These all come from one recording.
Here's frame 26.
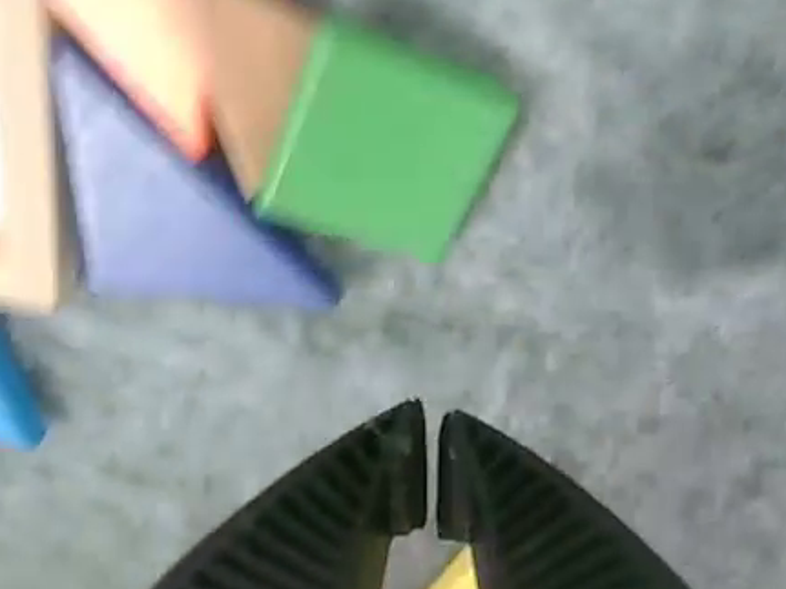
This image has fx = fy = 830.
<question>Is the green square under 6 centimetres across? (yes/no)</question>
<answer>Yes.</answer>
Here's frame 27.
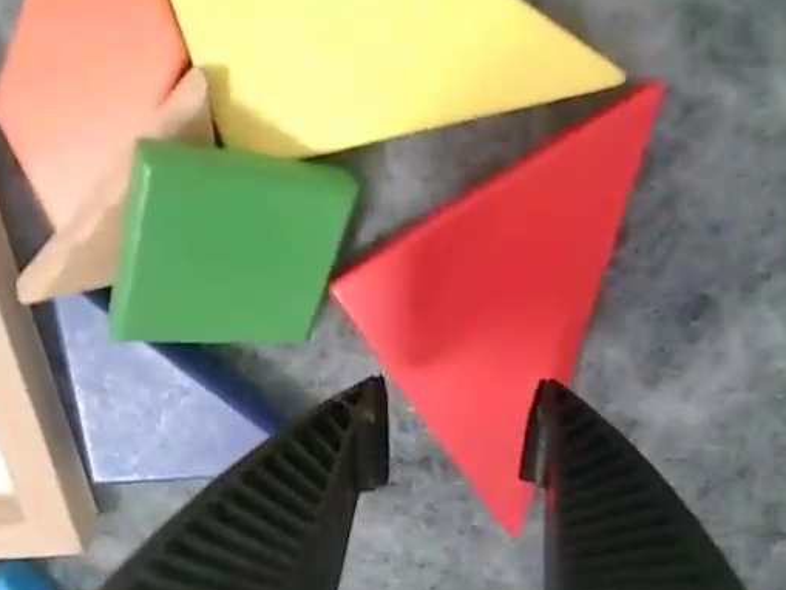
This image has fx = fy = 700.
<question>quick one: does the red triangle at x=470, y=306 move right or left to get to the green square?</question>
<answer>Left.</answer>
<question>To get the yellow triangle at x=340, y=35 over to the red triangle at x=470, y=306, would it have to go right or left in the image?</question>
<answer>Right.</answer>
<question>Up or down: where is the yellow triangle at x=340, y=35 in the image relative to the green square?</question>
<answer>Up.</answer>
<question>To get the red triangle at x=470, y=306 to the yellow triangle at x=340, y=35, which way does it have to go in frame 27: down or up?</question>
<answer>Up.</answer>
